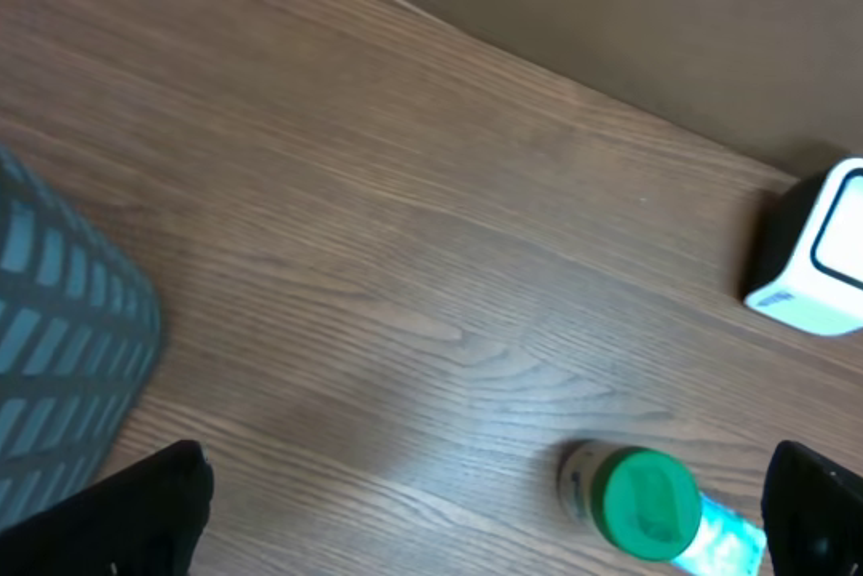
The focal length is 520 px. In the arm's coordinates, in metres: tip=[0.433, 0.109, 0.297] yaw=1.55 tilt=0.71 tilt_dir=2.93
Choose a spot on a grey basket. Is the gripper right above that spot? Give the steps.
Grey basket: at (55, 304)
Spot straight below the gripper: (392, 430)
Error right in the picture ≈ -0.144 m
Error up in the picture ≈ 0.051 m
Picture right, in the arm's axes = (cos(yaw), sin(yaw)) = (cos(1.55), sin(1.55)) = (0.021, 1.000)
Picture up, in the arm's axes = (-sin(yaw), cos(yaw)) = (-1.000, 0.021)
Move = error right × picture right + error up × picture up = -0.144 × (0.021, 1.000) + 0.051 × (-1.000, 0.021) = (-0.054, -0.143) m
Goal = tip + move = (0.433, 0.109) + (-0.054, -0.143) = (0.379, -0.034) m
Length of the move = √((-0.054)² + (-0.143)²) = 0.153 m
Lined up (within 0.02 m)? 0.153 ≥ 0.02, so no
